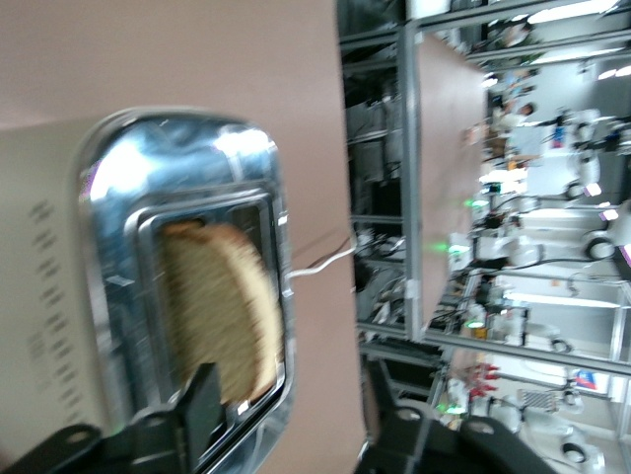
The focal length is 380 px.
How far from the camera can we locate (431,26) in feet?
4.158

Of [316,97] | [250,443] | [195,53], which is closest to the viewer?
[250,443]

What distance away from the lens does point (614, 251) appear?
5.428 feet

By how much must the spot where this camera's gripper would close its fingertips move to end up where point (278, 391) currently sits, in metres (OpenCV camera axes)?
(-0.019, 0.057, 0.127)

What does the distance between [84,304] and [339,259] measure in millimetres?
645

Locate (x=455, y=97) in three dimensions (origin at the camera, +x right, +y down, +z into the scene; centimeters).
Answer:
(66.8, -68.8, 185.1)

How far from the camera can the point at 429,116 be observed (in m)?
1.413

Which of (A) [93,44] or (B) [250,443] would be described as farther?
(A) [93,44]

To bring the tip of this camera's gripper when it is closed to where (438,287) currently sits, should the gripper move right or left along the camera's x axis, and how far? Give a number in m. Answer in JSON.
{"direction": "right", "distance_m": 0.577}

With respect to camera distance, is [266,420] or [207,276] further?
[266,420]

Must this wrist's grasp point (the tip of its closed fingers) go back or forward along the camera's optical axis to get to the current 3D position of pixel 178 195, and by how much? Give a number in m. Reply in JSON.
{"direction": "forward", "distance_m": 0.030}

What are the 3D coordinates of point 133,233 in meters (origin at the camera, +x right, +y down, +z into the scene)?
(-0.084, -0.002, 0.174)

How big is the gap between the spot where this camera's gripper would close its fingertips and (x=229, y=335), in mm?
51

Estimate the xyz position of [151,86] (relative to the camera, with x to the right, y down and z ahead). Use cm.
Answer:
(-16.6, -15.2, 37.8)

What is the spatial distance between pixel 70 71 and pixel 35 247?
0.206 meters

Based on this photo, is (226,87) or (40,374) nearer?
(40,374)

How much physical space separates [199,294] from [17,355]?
0.111 metres

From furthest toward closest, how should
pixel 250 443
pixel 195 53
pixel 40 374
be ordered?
1. pixel 195 53
2. pixel 250 443
3. pixel 40 374

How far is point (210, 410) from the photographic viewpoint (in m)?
0.139

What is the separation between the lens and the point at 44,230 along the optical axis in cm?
17.0

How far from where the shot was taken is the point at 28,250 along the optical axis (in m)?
0.181

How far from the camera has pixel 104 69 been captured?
1.097 feet

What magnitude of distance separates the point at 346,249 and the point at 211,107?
17.77 inches

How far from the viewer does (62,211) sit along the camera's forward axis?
0.529ft

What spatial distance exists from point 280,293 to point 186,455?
18.5cm

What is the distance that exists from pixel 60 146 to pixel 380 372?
16.8 centimetres

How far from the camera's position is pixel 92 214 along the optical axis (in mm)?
159
